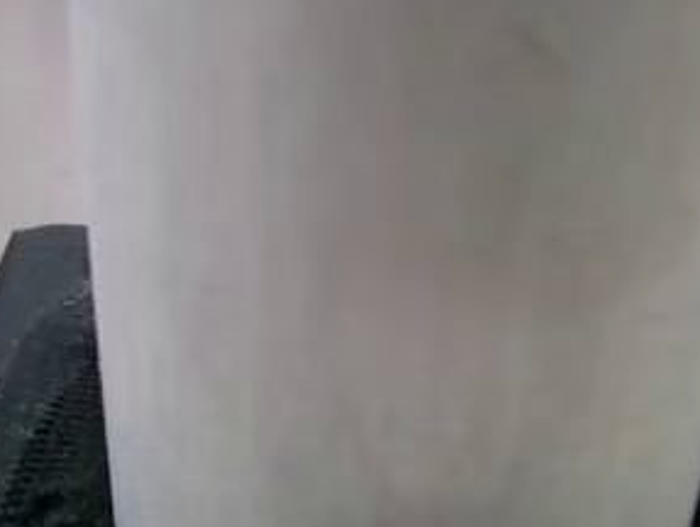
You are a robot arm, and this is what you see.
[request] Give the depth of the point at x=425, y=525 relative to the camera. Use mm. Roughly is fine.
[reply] 55 mm
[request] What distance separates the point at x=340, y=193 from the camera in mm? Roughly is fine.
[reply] 52 mm
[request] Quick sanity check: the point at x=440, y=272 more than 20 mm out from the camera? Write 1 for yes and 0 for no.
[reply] 1
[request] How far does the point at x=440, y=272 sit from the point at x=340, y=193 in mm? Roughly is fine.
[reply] 7 mm
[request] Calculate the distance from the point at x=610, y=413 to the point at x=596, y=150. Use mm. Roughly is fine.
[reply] 14 mm
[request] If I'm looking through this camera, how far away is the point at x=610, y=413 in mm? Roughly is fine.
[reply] 56 mm
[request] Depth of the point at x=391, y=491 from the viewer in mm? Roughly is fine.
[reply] 54 mm
